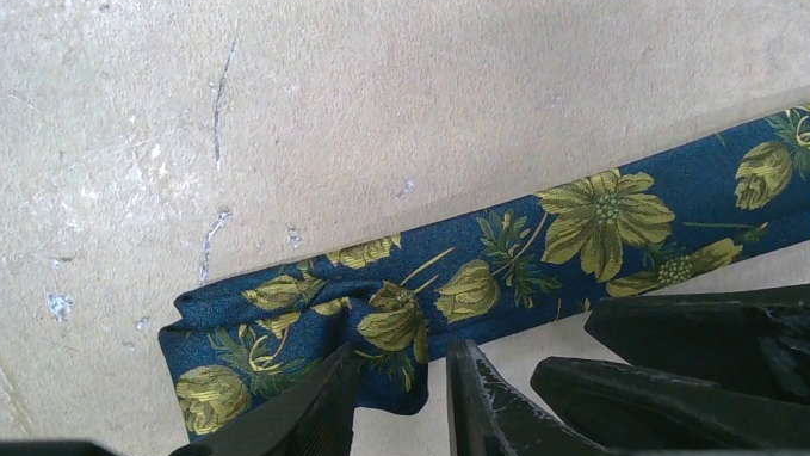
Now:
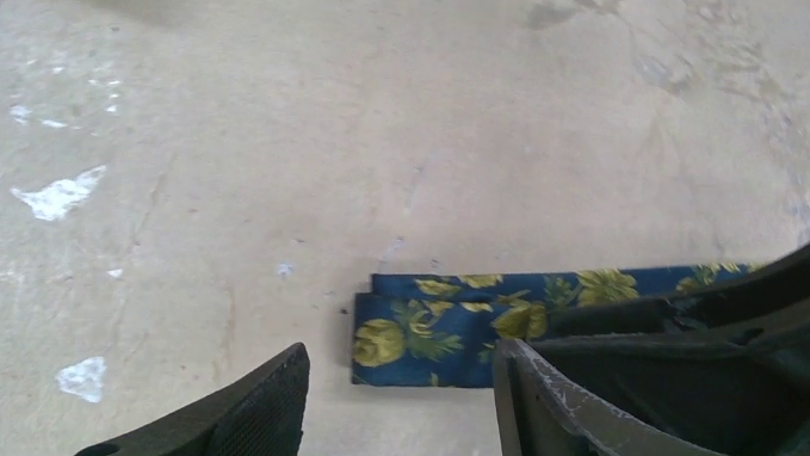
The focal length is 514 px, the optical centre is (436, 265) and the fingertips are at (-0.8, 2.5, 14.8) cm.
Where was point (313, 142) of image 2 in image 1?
[16, 98]
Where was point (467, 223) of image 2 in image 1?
[330, 153]
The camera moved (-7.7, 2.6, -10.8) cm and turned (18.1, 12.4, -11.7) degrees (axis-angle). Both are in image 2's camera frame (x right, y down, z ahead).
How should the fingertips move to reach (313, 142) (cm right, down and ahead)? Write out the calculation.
Same point in image 1: (16, 98)
Lens distortion: small
Corrected for the turn = (16, 98) rotated by (-18.1, -12.4, 11.7) degrees = (-125, 145)
Disparity in x = -125 - 313 = -438 px
Pixels from centre = -125 - 436 = -561 px
Depth = (focal length × move right - pixels from centre × move ahead) / disparity = (514 × (-7.7) - (-561) × (-10.8)) / (-438) = (-3957.8 - 6058.8) / (-438) = -10016.6 / (-438) = 22.9 cm
Right of the camera = (x - centre x) × depth / focal length = (313 - 436) × 22.9 / 514 = -5.5 cm
Down from the camera = (y - centre y) × depth / focal length = (142 - 265) × 22.9 / 514 = -5.5 cm
From the fingertips = (right, down, depth) - fingertips = (-5.5, -5.5, 22.9) - (-0.8, 2.5, 14.8) = (-4.7, -8.0, 8.1) cm
Between the fingers? no
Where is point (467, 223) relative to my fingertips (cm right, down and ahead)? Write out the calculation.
Same point in image 1: (330, 153)
Lens distortion: small
Corrected for the turn = (330, 153) rotated by (-18.1, -12.4, 11.7) degrees = (221, 283)
Disparity in x = 221 - 467 = -246 px
Pixels from centre = 221 - 436 = -215 px
Depth = (focal length × move right - pixels from centre × move ahead) / disparity = (514 × (-7.7) - (-215) × (-10.8)) / (-246) = (-3957.8 - 2322) / (-246) = -6279.8 / (-246) = 25.5 cm
Right of the camera = (x - centre x) × depth / focal length = (467 - 436) × 25.5 / 514 = 1.5 cm
Down from the camera = (y - centre y) × depth / focal length = (223 - 265) × 25.5 / 514 = -2.1 cm
From the fingertips = (right, down, depth) - fingertips = (1.5, -2.1, 25.5) - (-0.8, 2.5, 14.8) = (2.3, -4.6, 10.7) cm
Between the fingers? no
